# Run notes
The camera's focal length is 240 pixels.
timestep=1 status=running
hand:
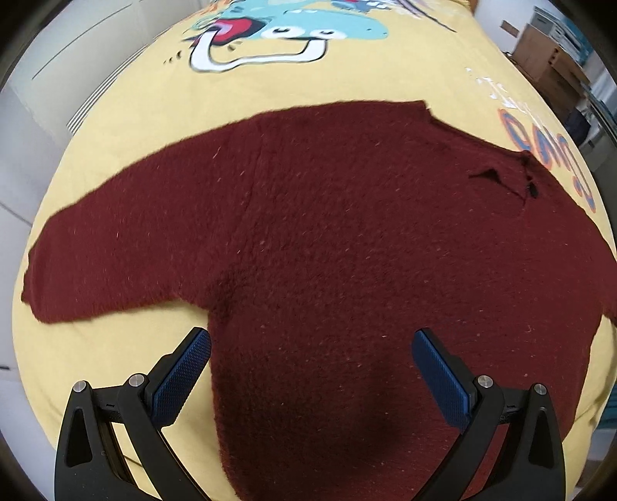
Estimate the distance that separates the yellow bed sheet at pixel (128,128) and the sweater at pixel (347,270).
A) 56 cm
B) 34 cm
B
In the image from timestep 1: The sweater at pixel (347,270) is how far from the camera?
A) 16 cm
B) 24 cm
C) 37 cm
A
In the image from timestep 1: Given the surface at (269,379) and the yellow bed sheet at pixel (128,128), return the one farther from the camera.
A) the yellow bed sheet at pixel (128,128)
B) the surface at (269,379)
A
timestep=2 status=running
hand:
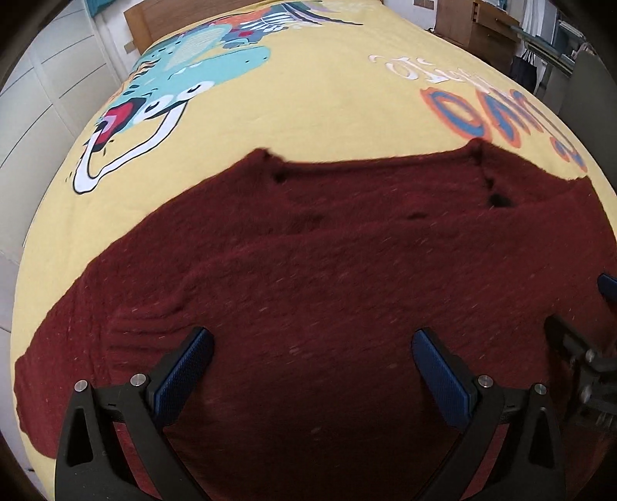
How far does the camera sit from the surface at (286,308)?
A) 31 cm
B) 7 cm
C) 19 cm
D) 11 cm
D
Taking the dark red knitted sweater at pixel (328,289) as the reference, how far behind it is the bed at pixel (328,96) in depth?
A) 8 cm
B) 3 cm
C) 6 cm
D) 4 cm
A
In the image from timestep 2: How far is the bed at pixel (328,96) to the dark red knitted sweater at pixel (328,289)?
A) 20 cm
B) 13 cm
A
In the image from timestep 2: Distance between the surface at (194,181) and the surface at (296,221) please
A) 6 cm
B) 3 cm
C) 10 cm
C
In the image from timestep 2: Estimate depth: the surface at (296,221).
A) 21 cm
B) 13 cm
B
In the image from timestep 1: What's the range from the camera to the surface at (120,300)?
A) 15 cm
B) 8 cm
A
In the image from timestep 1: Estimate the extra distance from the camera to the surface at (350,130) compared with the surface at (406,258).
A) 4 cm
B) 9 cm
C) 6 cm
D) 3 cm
D
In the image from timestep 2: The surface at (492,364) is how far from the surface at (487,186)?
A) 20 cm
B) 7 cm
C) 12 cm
C
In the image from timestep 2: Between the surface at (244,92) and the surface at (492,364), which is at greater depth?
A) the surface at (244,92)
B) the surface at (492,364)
A
